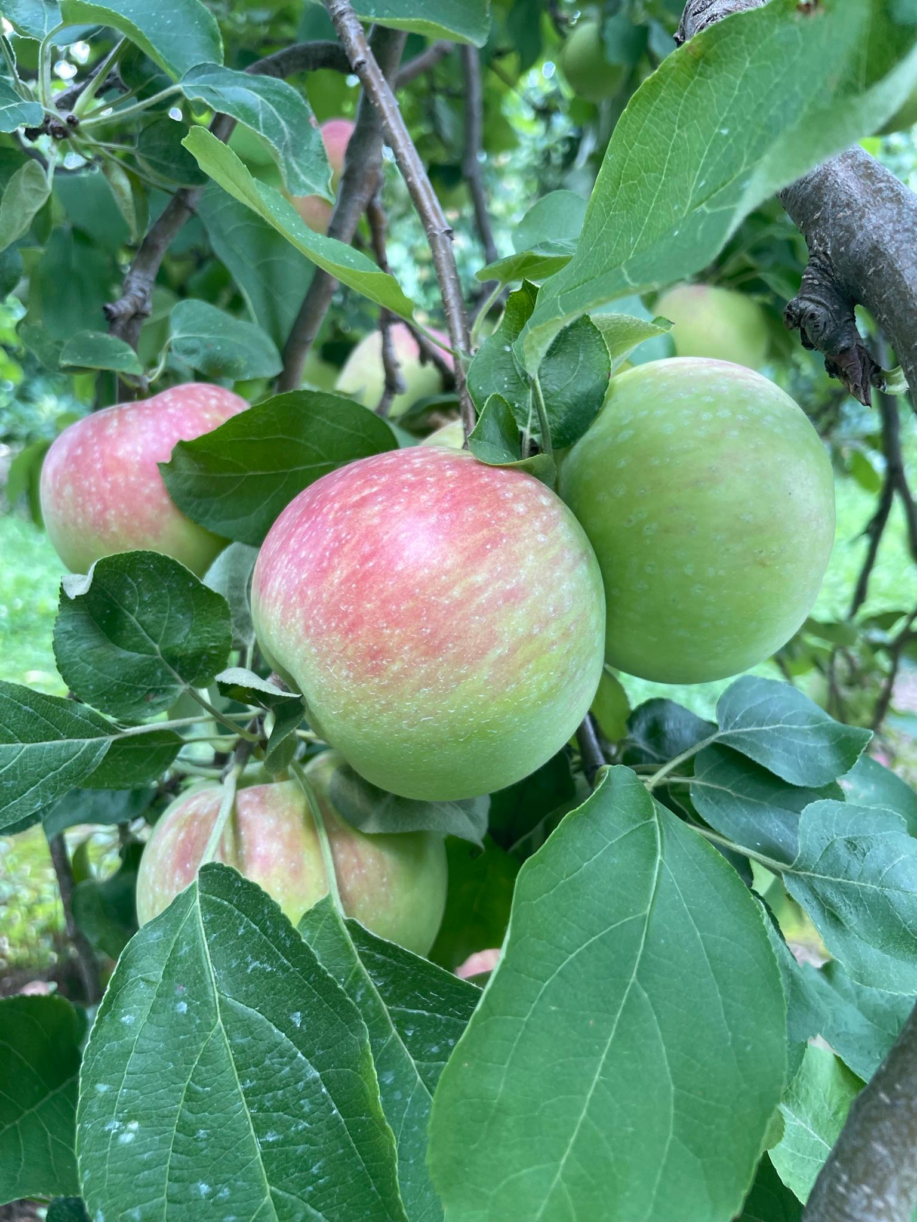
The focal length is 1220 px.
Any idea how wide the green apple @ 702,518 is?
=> About 74 mm across.
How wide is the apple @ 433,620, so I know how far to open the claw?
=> roughly 77 mm
